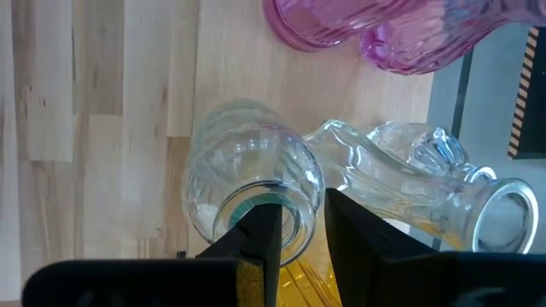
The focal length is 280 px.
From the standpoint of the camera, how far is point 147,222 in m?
0.311

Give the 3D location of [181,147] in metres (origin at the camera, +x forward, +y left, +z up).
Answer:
(0.311, 0.109, 0.007)

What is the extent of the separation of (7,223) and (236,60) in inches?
11.04

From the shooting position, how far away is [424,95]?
0.235 meters

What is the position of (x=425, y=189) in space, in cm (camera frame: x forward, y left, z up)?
(12.4, -6.6, -1.6)

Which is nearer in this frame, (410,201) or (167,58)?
(410,201)

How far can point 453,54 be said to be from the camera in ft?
0.519

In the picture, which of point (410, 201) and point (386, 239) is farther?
point (410, 201)

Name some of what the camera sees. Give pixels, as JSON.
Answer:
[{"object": "clear vase", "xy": [248, 182]}, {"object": "fallen clear bottle", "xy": [409, 174]}]

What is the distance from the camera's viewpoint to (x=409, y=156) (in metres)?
0.183

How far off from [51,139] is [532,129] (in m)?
2.536

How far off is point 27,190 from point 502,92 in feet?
7.325

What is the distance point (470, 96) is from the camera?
1625 mm

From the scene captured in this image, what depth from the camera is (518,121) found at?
5.936 ft

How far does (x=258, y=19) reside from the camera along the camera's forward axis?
0.177 metres

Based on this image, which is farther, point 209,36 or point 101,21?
point 101,21

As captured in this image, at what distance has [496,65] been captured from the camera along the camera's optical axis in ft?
5.451
